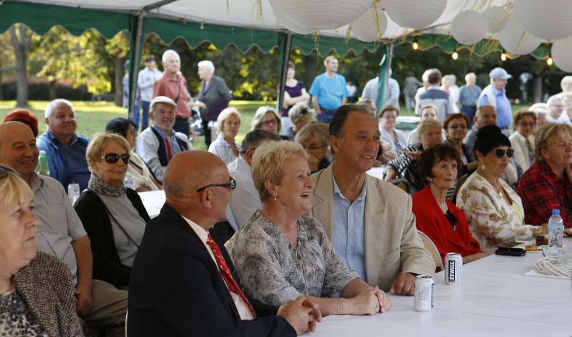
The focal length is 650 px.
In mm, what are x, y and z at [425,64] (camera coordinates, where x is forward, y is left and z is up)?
(27156, -5842, 4378)

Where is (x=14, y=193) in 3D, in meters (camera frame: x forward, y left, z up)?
(2.01, 0.84, -0.08)

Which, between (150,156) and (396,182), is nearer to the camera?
(396,182)

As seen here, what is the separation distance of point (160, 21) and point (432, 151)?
4772 millimetres

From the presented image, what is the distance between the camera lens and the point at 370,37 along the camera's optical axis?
5965 mm

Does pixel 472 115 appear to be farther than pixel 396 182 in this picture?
Yes

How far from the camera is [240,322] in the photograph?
204 centimetres

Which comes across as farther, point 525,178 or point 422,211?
point 525,178

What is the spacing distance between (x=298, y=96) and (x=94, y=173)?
27.0 ft

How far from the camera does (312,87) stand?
38.9 ft

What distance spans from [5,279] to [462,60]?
2691 centimetres

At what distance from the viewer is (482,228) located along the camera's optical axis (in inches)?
169

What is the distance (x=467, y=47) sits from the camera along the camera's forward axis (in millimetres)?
10188

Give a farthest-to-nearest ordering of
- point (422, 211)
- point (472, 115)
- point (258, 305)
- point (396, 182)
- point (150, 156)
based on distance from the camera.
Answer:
point (472, 115) > point (150, 156) > point (396, 182) > point (422, 211) > point (258, 305)

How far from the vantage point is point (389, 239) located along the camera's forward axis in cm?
306

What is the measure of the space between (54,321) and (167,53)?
28.4 ft

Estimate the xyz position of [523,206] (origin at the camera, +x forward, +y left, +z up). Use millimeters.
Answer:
(4930, -1812, -289)

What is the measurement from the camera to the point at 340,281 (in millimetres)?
2729

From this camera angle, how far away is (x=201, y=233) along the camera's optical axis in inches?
84.4

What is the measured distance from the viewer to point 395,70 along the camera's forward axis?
27797mm

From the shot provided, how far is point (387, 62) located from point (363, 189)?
328 inches

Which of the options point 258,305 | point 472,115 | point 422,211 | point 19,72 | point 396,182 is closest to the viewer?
point 258,305

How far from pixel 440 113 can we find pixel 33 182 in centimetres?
868
